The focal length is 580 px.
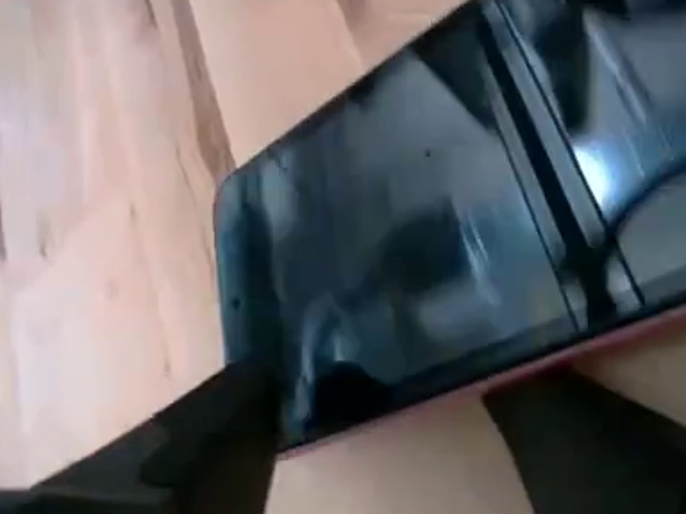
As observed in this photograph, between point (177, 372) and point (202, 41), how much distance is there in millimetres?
102

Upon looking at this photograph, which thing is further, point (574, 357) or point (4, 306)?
point (4, 306)

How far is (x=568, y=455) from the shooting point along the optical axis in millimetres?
80

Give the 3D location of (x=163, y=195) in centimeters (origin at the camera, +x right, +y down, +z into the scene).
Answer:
(-5.6, -1.9, 18.2)

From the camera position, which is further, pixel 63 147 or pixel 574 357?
pixel 63 147

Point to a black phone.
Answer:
(490, 231)

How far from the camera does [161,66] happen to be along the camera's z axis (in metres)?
0.194

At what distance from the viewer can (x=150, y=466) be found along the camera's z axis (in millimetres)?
62

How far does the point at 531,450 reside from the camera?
0.303ft

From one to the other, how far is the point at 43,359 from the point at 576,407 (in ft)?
0.626

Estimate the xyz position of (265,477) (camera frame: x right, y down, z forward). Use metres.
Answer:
(-0.012, 0.034, 0.089)

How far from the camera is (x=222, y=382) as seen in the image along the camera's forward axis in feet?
0.285

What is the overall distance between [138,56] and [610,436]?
0.192 m

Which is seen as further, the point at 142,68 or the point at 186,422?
the point at 142,68

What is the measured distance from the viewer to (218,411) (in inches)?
3.03

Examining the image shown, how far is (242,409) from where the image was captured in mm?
78

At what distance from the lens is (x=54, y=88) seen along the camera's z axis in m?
0.235

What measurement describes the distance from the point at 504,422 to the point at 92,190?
6.52 inches
